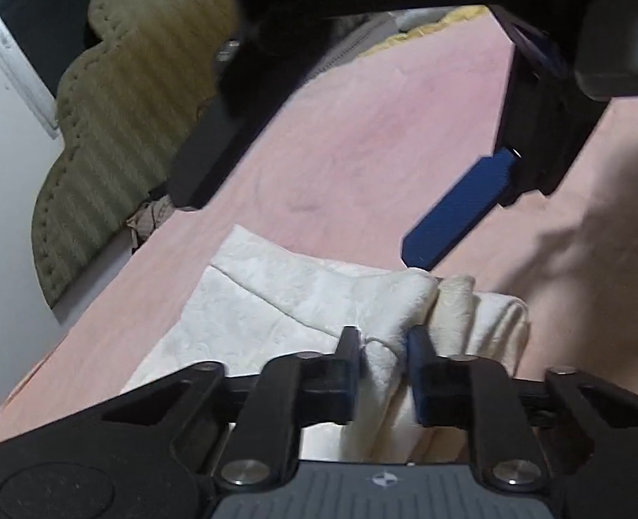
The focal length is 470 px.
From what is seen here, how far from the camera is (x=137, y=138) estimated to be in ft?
4.876

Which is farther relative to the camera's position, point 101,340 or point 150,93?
point 150,93

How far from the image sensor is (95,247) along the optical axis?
143.2 cm

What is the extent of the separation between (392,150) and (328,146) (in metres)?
0.141

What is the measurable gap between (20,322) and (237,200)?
123.6 centimetres

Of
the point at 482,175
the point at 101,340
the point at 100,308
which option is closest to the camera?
the point at 482,175

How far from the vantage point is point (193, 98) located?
1582mm

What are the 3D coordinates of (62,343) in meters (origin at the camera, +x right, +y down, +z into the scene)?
(-0.426, 0.141, 0.672)

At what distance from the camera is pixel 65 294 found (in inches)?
55.70

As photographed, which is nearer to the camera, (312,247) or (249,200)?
(312,247)

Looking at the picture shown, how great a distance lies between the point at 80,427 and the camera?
2.81 inches

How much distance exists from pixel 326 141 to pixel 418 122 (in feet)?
0.511

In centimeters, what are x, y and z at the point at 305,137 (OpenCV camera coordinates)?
(-2.1, -16.1, 60.1)

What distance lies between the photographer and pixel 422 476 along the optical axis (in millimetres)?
62

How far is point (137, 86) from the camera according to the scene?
1.471 m

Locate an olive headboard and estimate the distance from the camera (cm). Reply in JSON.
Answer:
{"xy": [139, 91], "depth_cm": 147.7}

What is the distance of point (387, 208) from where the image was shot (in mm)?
296

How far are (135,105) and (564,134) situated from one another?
5.256 feet
